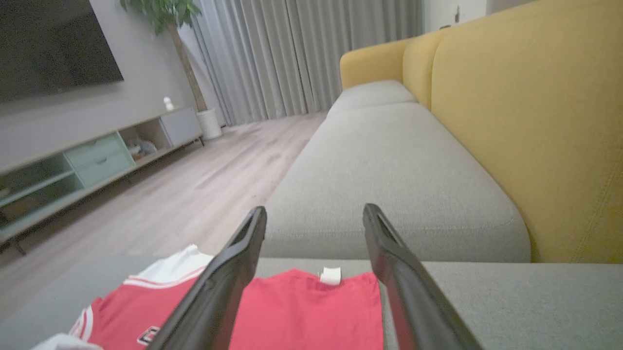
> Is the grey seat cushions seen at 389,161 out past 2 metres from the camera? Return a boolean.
False
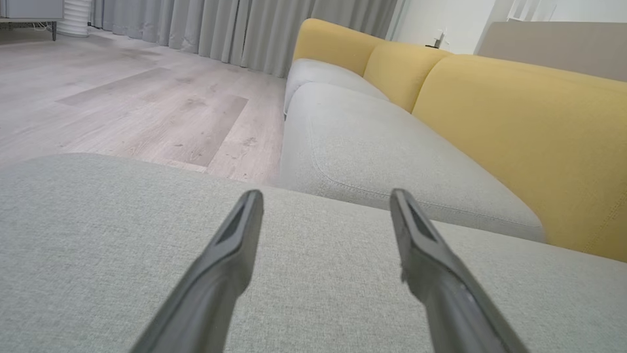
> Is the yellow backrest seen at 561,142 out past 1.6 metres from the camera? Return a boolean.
False
